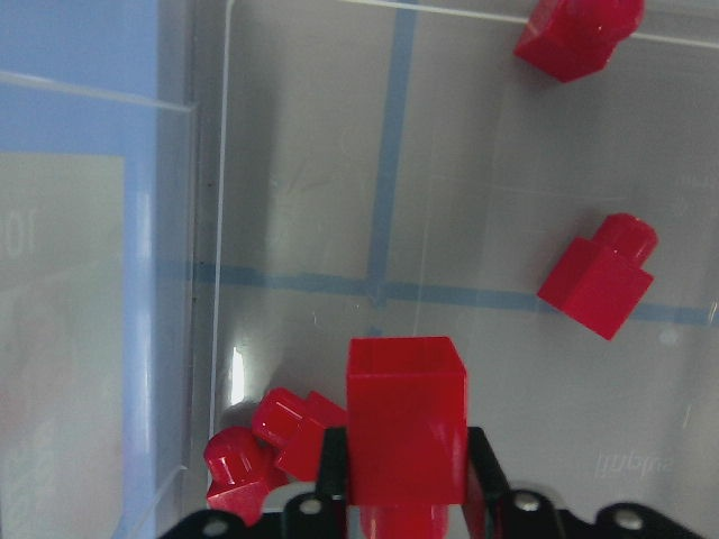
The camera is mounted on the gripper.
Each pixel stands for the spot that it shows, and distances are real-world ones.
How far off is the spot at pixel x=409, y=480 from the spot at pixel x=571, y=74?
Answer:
About 19.9 centimetres
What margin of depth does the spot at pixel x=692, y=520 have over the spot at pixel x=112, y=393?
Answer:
About 11.7 centimetres
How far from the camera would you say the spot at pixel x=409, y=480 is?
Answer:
About 13.4 centimetres
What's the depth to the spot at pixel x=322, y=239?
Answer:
About 26.9 centimetres
